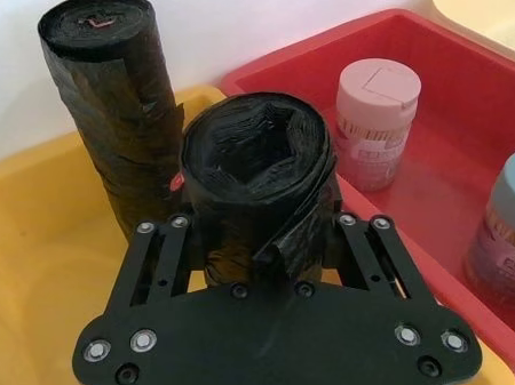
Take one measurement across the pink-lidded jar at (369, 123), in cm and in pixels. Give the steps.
Actual size ≈ 4.6 cm
Edge pixels: (336, 117), (408, 132)
Apparent size = √((408 − 336)² + (132 − 117)²) = 74 px
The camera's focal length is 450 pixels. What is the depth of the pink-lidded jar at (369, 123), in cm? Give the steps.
Distance = focal length × actual size / apparent size = 450 × 4.6 / 74 = 28.0 cm
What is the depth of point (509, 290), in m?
0.24
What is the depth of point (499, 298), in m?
0.25
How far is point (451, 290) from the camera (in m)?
0.20
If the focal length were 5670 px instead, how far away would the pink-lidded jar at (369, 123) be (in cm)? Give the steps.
Distance = focal length × actual size / apparent size = 5670 × 4.6 / 74 = 352.5 cm
